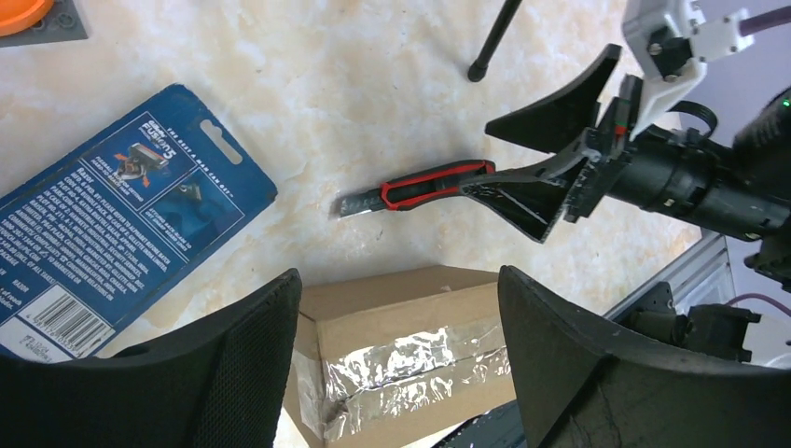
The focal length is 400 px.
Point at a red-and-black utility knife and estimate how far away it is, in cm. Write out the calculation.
Location: (429, 186)
Endpoints: (412, 175), (421, 204)
Span in the image = √((421 - 412)² + (204 - 175)²) = 30 px
Real span ≈ 3.0 cm
Depth = focal length · real span / span in the image = 400 · 3.0 / 30 = 40.0 cm
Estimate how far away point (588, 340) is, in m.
0.08
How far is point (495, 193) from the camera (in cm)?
32.3
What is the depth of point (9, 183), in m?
0.26
